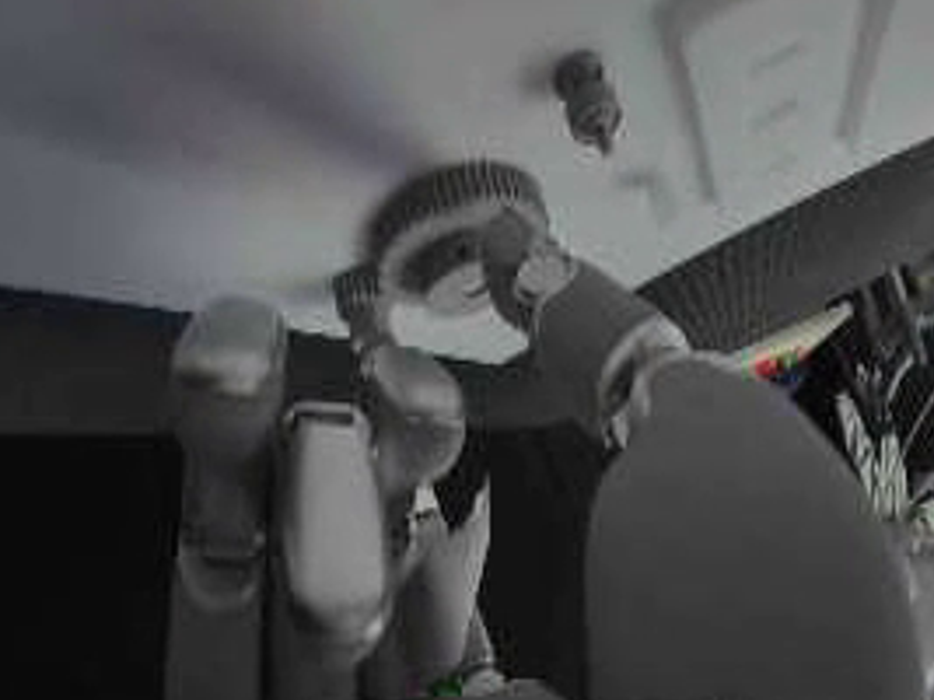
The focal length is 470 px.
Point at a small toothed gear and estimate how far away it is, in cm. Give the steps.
Location: (428, 239)
Opposite edges: (399, 300), (504, 164)
Span in the image = √((504 - 399)² + (300 - 164)²) = 172 px
True span ≈ 5.0 cm
Distance from the camera = focal length · true span / span in the image = 470 · 5.0 / 172 = 13.7 cm
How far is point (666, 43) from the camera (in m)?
0.104
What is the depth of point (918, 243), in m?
0.377
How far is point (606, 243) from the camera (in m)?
0.204
